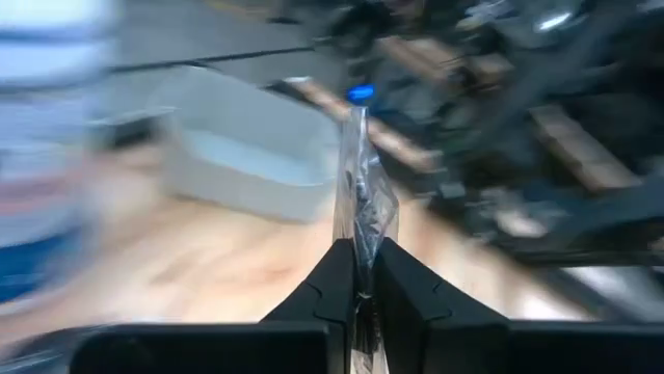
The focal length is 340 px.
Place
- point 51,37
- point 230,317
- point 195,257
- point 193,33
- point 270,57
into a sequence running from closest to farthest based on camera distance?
point 51,37 → point 230,317 → point 195,257 → point 193,33 → point 270,57

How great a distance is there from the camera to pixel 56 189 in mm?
172

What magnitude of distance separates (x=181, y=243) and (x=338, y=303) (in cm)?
26.9

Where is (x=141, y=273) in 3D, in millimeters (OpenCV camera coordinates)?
(-148, 68, 260)

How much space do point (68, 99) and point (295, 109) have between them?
0.294 m

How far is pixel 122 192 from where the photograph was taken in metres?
0.309

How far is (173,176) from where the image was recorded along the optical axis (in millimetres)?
323

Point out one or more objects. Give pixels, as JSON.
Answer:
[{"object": "clear wrap", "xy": [360, 244]}]

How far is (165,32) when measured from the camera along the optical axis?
2656 millimetres

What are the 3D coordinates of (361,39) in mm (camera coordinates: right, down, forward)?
(330, -1680, 3852)

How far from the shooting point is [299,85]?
68.2 centimetres

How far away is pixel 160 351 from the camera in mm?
35

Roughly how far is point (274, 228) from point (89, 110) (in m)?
0.220

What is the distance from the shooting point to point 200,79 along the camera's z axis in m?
0.383

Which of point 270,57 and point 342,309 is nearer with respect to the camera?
point 342,309

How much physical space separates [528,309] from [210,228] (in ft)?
1.412

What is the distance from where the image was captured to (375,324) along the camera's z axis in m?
0.090

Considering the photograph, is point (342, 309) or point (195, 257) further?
point (195, 257)
